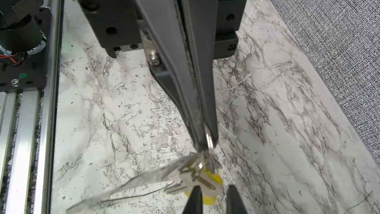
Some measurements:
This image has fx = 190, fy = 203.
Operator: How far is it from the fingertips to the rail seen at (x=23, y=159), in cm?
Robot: 35.2
